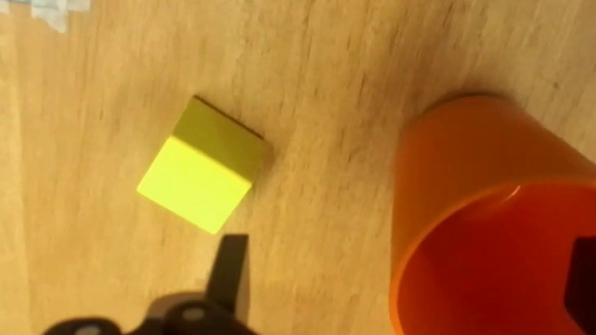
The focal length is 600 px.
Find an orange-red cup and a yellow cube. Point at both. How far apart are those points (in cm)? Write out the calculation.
Orange-red cup: at (492, 267), depth ≈ 22.2 cm
Yellow cube: at (207, 163), depth ≈ 21.0 cm
Difference across the image ≈ 11.1 cm
Depth difference = 22.2 − 21.0 = 1.2 cm
Straight-line distance = √(difference across the image² + depth difference²) = √(11.1² + 1.2²) = 11.2 cm
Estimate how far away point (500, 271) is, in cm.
21.8
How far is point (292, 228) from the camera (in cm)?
25.7
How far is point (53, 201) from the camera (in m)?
0.255
